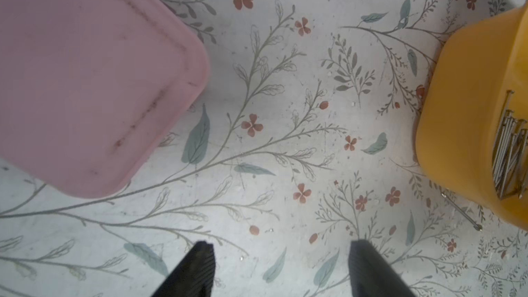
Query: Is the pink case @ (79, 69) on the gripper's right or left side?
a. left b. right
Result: a
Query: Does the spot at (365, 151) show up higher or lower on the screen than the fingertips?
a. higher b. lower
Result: a
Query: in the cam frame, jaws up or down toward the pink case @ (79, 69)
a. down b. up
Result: b
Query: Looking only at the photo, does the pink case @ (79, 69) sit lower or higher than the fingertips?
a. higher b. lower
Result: a
